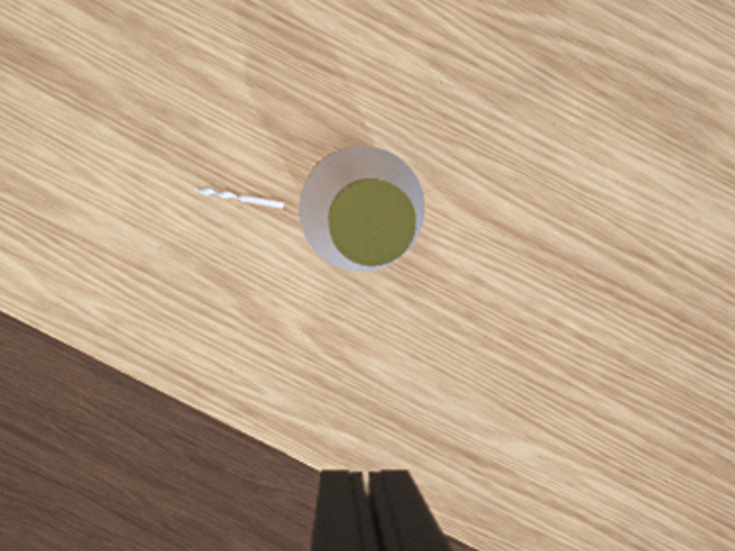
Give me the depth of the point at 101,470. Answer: 1204 millimeters
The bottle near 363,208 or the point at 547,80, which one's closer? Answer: The bottle near 363,208
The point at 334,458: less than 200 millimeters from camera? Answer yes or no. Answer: No
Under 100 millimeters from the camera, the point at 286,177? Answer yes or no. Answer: No
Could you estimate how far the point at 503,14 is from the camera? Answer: 332 millimeters
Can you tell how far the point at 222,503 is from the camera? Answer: 1247 millimeters
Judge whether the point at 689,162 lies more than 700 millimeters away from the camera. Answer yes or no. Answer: No
